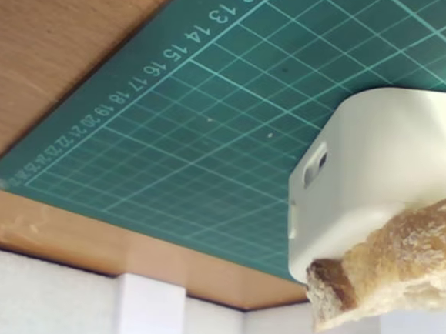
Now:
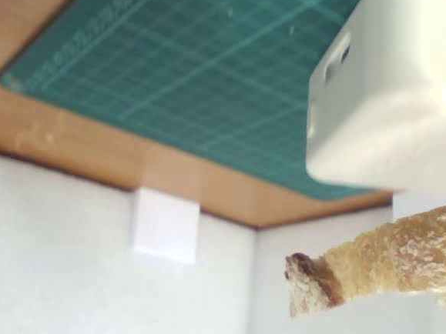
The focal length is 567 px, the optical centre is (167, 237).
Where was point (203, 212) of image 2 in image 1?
[189, 295]
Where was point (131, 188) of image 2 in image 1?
[115, 275]
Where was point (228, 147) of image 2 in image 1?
[212, 237]
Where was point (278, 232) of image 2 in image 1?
[265, 314]
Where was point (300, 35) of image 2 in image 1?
[278, 140]
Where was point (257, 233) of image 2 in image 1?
[245, 315]
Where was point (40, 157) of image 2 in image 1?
[24, 246]
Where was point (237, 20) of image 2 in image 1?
[217, 126]
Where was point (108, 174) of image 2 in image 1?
[92, 261]
